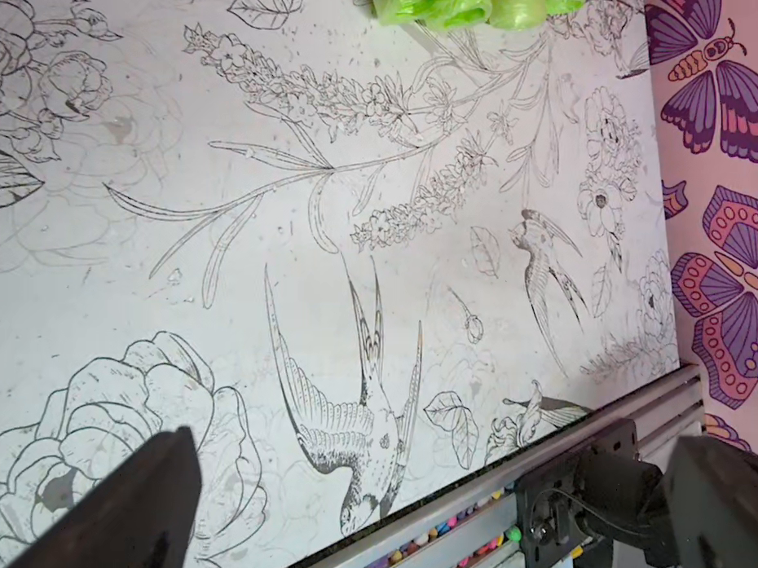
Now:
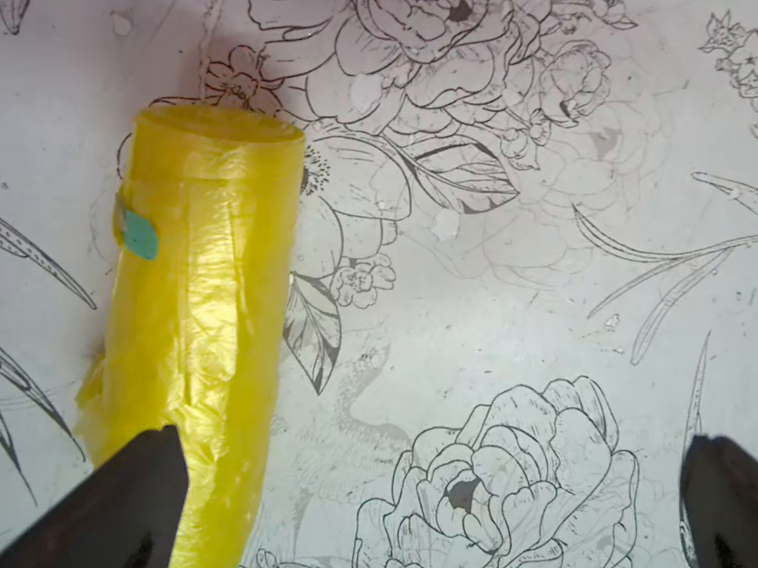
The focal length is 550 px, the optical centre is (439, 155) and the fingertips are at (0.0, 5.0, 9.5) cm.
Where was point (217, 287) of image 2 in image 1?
out of view
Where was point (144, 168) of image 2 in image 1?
out of view
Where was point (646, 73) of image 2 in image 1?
[142, 72]
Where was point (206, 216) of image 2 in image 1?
out of view
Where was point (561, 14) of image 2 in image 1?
[46, 32]
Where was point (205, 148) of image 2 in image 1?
out of view
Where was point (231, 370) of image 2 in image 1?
out of view
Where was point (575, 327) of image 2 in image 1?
[139, 289]
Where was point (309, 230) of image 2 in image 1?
out of view
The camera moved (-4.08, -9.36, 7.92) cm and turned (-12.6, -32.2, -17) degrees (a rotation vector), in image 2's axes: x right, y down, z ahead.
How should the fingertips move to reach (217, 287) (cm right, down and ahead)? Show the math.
Match in image 1: out of view, so can't triangulate
Estimated depth ≈ 15.0 cm
Right of the camera ≈ -6.0 cm
Down from the camera ≈ 3.4 cm
From the fingertips = (right, down, depth) − fingertips = (-6.0, 3.4, 15.0) − (0.0, 5.0, 9.5) = (-6.0, -1.6, 5.5) cm
Between the fingers? no
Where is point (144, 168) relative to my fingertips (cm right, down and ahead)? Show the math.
Match in image 1: out of view, so can't triangulate
Estimated depth ≈ 14.5 cm
Right of the camera = (x − centre x) × depth ÷ focal length = (144 − 439) × 14.5 ÷ 550 = -7.8 cm
Down from the camera = (y − centre y) × depth ÷ focal length = (168 − 155) × 14.5 ÷ 550 = 0.3 cm
From the fingertips = (right, down, depth) − fingertips = (-7.8, 0.3, 14.5) − (0.0, 5.0, 9.5) = (-7.8, -4.7, 5.0) cm
Between the fingers? no
